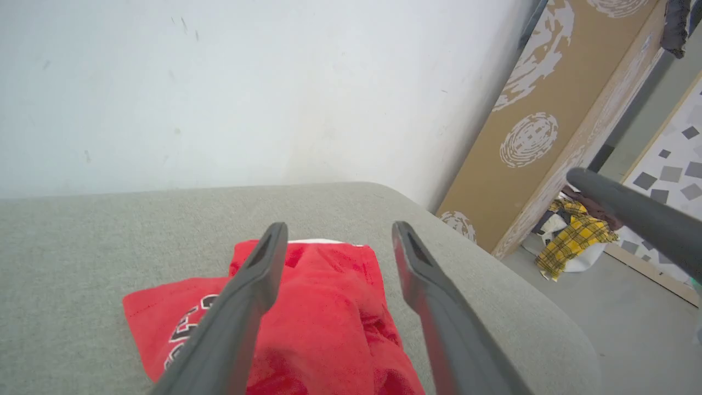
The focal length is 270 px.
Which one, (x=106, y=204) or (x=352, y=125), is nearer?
(x=106, y=204)

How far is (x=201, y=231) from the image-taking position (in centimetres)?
30.2

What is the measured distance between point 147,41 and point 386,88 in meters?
0.468

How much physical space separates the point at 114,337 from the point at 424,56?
0.750 meters

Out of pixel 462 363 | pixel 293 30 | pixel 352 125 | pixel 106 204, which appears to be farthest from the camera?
pixel 352 125

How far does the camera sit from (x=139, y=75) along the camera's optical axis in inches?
15.12

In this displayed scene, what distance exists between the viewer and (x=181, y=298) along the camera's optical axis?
0.187 metres

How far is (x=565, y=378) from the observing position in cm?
27.4

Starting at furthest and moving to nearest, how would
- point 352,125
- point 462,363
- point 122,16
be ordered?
1. point 352,125
2. point 122,16
3. point 462,363

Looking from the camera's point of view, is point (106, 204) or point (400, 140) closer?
point (106, 204)

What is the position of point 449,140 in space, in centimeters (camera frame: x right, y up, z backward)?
(33.2, 23.2, -90.3)

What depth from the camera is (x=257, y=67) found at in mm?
465

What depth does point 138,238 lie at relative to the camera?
26.5cm

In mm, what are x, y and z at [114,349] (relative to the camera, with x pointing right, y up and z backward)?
(-158, -94, -172)

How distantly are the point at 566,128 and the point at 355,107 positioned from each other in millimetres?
553

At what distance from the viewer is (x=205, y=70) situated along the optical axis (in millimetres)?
426

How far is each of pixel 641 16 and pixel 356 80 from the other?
713 millimetres

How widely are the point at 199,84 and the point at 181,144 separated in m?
0.108

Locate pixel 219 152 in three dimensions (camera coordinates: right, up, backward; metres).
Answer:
(-0.251, 0.108, -0.510)

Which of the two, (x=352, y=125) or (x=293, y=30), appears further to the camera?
(x=352, y=125)

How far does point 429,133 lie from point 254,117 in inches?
20.81

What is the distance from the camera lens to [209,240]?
29.2 cm

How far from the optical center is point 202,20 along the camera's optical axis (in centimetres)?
38.9
